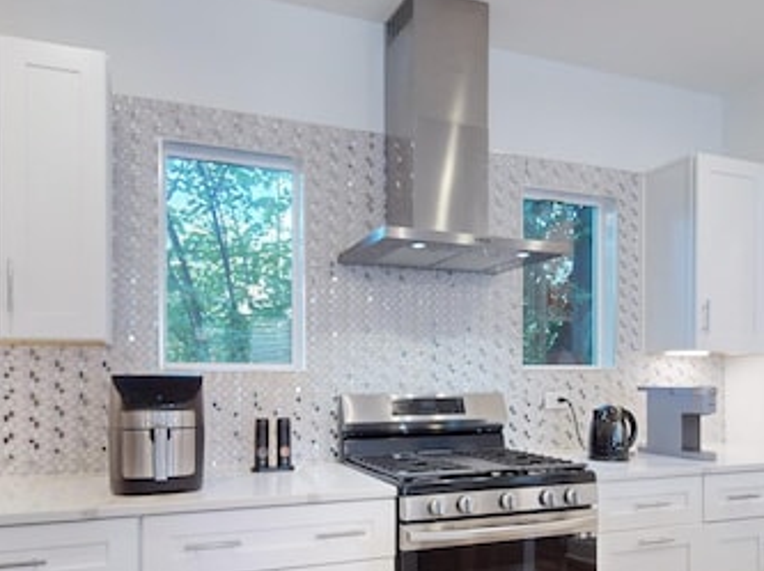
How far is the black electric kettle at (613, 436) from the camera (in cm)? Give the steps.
Edge pixels: (612, 404), (612, 461)
Physical size ≈ 24.3 cm
Apparent size = 461 - 404 = 57 px
Focal length ≈ 600 px
Distance from the camera = focal length × physical size / apparent size = 600 × 24.3 / 57 = 255.8 cm
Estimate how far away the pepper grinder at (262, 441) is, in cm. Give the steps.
Edge pixels: (261, 417), (261, 471)
Physical size ≈ 20.7 cm
Apparent size = 471 - 417 = 54 px
Distance from the camera = focal length × physical size / apparent size = 600 × 20.7 / 54 = 230.0 cm
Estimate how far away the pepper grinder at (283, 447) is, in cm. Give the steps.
Edge pixels: (283, 416), (284, 470)
Physical size ≈ 20.6 cm
Apparent size = √((284 - 283)² + (470 - 416)²) = 54 px
Distance from the camera = focal length × physical size / apparent size = 600 × 20.6 / 54 = 228.9 cm
